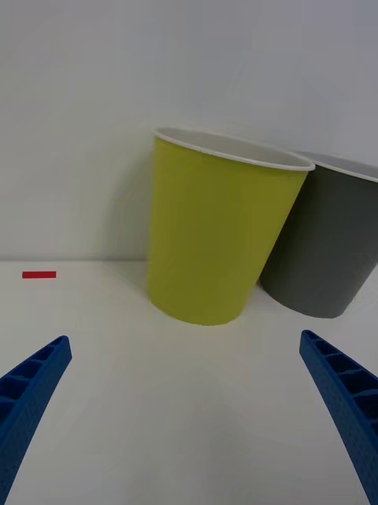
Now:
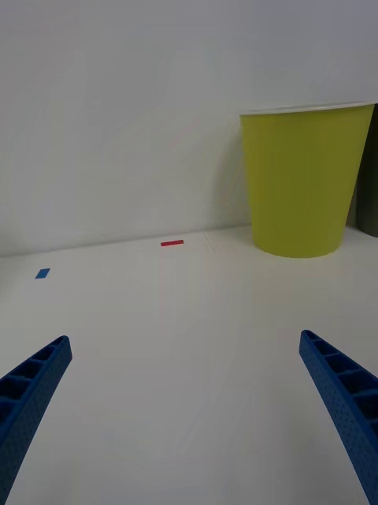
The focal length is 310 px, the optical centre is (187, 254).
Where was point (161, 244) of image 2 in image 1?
[23, 274]
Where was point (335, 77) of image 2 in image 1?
[268, 117]
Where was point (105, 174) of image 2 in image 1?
out of view
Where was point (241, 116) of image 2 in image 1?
[157, 139]
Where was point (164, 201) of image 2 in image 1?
[35, 216]
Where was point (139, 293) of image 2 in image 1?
out of view
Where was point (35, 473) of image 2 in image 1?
out of view
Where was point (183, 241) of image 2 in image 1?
[55, 274]
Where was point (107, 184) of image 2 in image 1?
out of view
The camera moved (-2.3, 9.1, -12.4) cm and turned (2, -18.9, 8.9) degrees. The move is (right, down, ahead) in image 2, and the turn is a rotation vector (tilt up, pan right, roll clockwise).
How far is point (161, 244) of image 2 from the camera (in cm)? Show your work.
Same point in image 1: (23, 274)
Lens distortion: small
Without the rotation = (23, 274) rotated by (-2, 18.9, -8.9) degrees = (142, 297)
Parallax in y = 297 - 244 = 53 px
Pixels from centre = 297 - 254 = 43 px
Depth = (focal length × move down - pixels from centre × move ahead) / parallax = (310 × 9.1 - 43 × (-12.4)) / 53 = (2821 - (-533.2)) / 53 = 3354.2 / 53 = 63.3 cm
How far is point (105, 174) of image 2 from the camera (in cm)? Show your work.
Same point in image 1: out of view, so can't triangulate
Depth ≈ 59.3 cm
